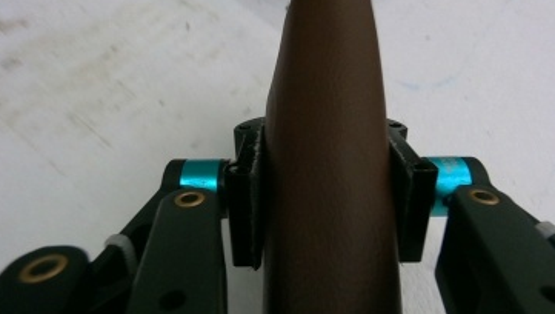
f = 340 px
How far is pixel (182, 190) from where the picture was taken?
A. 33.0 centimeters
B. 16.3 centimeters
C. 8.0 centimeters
C
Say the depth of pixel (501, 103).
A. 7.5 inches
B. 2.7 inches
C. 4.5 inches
A
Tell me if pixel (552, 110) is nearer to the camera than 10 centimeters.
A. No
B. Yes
A
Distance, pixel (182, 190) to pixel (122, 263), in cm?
2.0 centimeters
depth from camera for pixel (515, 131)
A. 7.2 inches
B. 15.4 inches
A
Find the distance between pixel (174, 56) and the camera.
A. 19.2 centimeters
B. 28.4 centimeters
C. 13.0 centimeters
A
